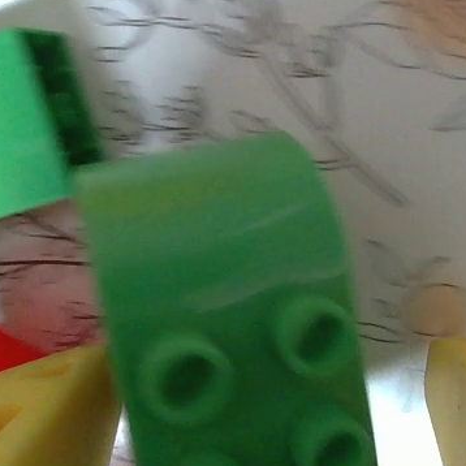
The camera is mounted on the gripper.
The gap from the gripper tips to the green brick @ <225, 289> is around 0.033 m.
